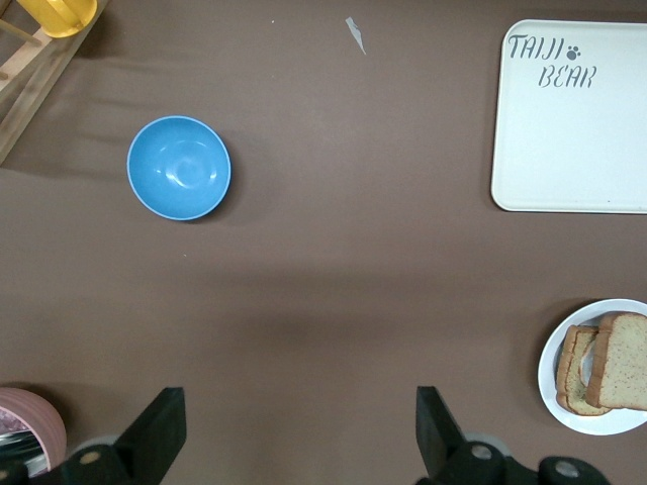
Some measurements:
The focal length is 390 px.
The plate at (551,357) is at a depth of 0.597 metres.
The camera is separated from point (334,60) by 0.544 metres.
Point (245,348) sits 0.599 metres from the camera.
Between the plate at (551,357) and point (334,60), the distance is 0.548 metres.
